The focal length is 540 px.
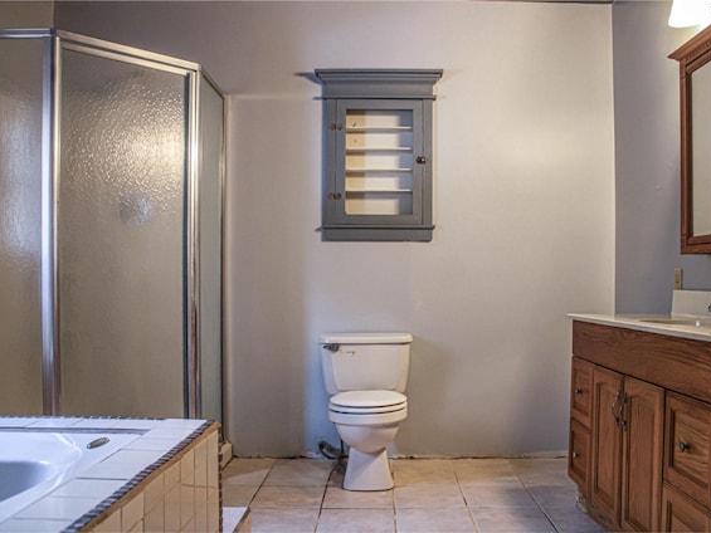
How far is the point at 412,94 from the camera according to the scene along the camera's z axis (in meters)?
2.81

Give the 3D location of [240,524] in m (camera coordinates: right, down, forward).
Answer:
(-0.33, 0.74, 1.54)

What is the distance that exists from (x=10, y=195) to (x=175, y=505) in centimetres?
168

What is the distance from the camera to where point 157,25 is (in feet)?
9.46

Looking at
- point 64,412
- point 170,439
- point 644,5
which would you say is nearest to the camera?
point 170,439

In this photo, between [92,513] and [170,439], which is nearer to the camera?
[92,513]

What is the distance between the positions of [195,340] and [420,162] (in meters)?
1.44

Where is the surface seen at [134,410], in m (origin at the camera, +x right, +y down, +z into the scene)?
(-0.99, 0.64, 2.38)

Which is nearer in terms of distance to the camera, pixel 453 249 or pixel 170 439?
pixel 170 439

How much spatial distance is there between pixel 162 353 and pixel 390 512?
3.97 ft

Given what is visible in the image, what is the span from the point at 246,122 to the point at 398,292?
1.22 metres

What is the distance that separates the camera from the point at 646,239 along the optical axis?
2.54 metres

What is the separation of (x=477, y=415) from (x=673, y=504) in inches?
54.7

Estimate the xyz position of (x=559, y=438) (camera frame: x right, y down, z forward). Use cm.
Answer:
(108, 91, 285)

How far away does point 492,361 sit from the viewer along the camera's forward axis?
2854mm

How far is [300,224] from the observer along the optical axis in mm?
2852

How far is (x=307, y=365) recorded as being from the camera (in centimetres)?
286

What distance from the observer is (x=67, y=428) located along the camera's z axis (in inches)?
53.0

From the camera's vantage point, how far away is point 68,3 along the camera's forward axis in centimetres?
289

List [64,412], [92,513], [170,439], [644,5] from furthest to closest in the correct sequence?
[644,5], [64,412], [170,439], [92,513]

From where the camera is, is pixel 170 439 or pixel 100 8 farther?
pixel 100 8

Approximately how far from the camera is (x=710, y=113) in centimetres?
204

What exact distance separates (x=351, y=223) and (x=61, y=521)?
2.13 metres
